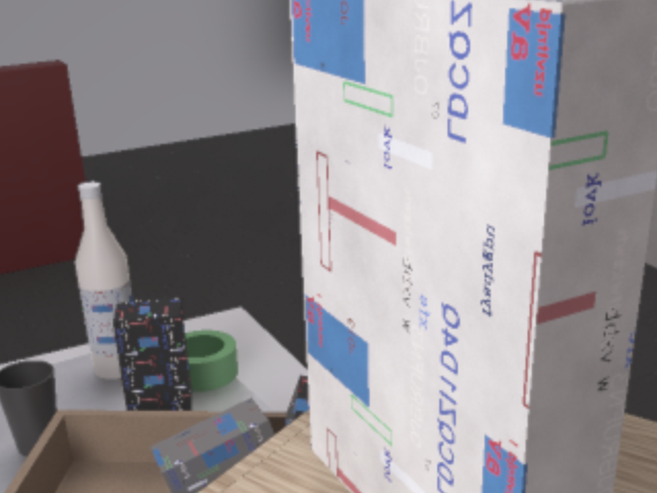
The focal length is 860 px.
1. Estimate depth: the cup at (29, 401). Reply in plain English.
The cup at (29, 401) sits about 42.5 inches away.
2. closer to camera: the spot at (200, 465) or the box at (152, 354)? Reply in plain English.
Should be the spot at (200, 465).
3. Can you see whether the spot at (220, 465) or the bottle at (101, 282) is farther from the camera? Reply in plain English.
The bottle at (101, 282) sits farther back.
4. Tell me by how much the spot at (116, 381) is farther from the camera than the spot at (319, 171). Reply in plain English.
I'd say 33.1 inches.
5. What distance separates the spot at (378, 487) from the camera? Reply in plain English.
It's 18.7 inches away.
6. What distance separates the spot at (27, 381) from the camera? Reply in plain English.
45.0 inches.
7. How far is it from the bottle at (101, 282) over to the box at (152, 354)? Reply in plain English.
Roughly 6.4 inches in a straight line.
